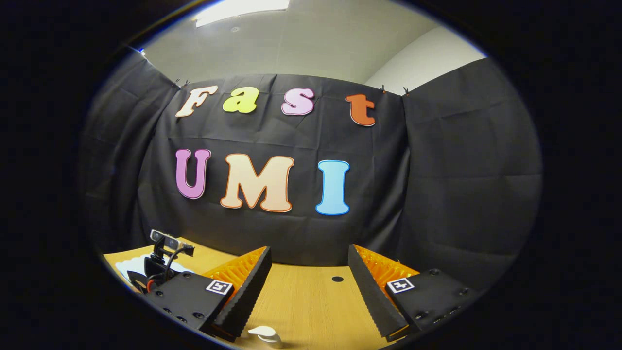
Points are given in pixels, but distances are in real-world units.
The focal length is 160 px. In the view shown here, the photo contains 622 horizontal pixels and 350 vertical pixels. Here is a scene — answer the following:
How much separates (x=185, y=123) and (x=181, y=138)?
137 mm

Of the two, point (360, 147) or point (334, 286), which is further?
point (360, 147)

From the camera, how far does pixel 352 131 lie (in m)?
0.868

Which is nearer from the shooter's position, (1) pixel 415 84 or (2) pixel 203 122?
(2) pixel 203 122

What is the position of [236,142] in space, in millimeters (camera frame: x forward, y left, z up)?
(778, 414, 230)

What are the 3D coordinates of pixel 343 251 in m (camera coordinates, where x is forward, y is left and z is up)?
(0.778, -0.183, -0.459)

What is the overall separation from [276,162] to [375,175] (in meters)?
0.550

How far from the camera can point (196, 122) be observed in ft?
2.482

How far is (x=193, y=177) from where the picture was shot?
0.716 m

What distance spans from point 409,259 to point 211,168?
1.287 meters

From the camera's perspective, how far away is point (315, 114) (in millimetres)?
862

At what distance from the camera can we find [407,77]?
3.345ft

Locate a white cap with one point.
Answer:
(262, 334)

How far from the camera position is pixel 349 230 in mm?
790

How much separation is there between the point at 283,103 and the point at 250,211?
747 mm

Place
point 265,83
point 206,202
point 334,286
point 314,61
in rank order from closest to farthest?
point 334,286
point 206,202
point 265,83
point 314,61

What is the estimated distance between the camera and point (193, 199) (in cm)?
70.1

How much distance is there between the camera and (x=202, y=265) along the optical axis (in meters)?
0.489
